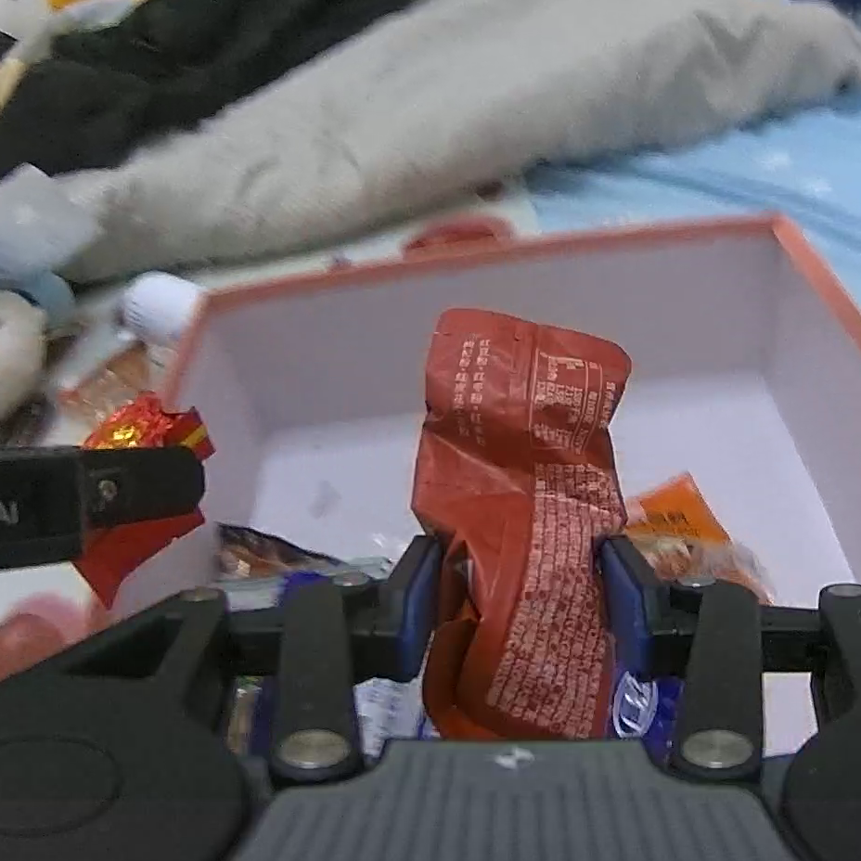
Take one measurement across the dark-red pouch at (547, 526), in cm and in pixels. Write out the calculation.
True size ≈ 4.3 cm
Endpoints: (421, 521), (617, 529)
Size in the image = sqrt((617 - 421)^2 + (529 - 521)^2) = 196 px
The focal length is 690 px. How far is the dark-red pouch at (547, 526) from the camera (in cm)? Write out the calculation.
Depth = focal length * true size / size in the image = 690 * 4.3 / 196 = 15.1 cm
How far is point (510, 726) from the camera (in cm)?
12.5
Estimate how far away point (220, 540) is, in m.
0.338
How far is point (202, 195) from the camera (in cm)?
55.3
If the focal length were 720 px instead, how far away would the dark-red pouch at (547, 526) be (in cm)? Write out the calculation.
Depth = focal length * true size / size in the image = 720 * 4.3 / 196 = 15.8 cm
